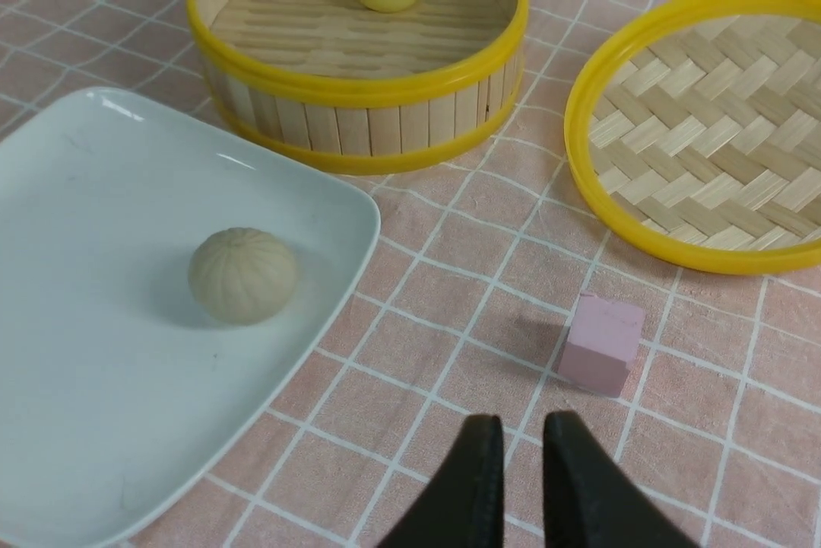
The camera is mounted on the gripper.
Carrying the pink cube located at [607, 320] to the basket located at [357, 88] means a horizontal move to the left in the frame.
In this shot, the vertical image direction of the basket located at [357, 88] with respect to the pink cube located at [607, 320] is up.
